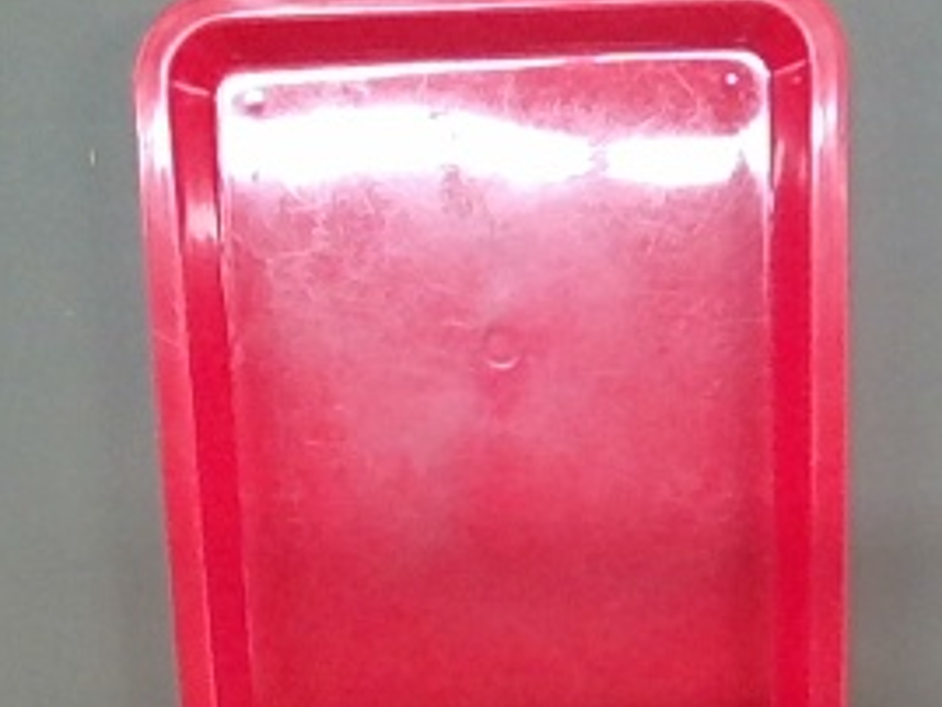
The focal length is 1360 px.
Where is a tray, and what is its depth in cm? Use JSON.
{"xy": [499, 239], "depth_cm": 53.7}
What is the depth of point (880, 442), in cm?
55.1
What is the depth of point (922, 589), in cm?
56.1
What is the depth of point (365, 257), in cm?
53.9
